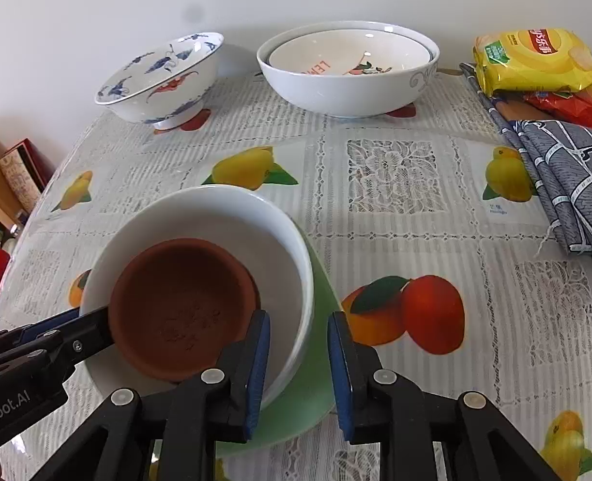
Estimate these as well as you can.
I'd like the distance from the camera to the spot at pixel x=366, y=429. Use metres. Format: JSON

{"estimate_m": 0.064}

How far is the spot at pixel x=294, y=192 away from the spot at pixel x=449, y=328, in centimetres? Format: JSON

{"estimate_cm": 15.7}

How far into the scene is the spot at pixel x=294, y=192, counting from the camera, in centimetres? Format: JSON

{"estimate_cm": 24.2}

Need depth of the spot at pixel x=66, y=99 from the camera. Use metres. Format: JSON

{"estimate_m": 0.428}

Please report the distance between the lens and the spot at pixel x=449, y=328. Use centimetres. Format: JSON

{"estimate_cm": 16.3}

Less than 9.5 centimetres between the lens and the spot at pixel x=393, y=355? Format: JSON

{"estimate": false}

